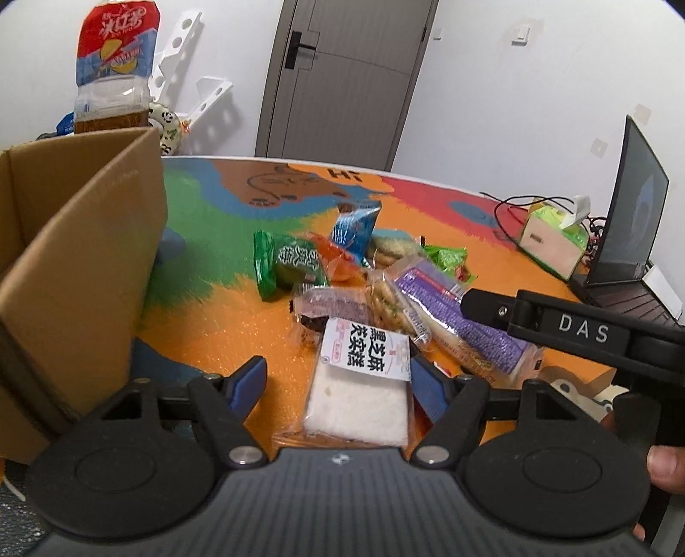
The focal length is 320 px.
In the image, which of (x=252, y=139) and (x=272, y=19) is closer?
(x=272, y=19)

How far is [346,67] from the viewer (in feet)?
4.942

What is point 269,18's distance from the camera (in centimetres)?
122.4

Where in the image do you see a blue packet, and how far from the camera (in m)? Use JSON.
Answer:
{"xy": [353, 227], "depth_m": 0.251}

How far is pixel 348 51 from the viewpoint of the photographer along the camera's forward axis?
1.443m

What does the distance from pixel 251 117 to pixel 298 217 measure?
1.595 m

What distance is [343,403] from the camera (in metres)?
0.138

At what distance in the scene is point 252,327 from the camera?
0.630 ft

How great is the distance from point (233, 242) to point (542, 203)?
21.82 inches

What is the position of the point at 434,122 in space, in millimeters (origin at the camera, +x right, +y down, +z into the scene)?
(508, -876, 1493)

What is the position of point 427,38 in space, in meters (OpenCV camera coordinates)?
(0.528, -1.488, 1.437)

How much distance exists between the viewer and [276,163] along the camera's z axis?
46.0 cm

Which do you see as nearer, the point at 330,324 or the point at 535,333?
the point at 535,333

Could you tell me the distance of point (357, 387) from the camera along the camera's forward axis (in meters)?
0.144

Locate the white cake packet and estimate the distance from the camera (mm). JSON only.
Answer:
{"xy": [358, 386], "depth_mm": 145}

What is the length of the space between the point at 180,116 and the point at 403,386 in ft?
5.900

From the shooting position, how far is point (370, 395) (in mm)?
143

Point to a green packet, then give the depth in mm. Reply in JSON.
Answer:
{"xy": [285, 264], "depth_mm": 206}

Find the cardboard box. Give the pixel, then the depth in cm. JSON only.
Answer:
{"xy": [81, 262], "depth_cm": 8.2}

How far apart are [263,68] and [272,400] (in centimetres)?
180.8

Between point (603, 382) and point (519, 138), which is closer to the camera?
point (603, 382)

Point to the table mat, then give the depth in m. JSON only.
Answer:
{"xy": [223, 326], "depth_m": 0.187}
